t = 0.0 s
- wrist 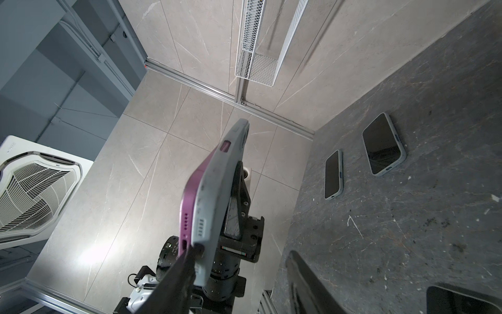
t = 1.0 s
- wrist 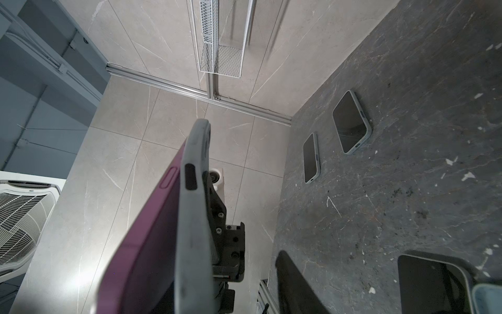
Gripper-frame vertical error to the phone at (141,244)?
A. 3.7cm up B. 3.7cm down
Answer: A
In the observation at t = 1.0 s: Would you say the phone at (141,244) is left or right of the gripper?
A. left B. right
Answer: A
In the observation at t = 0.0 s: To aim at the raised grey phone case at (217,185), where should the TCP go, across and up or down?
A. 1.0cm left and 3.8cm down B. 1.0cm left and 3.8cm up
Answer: B
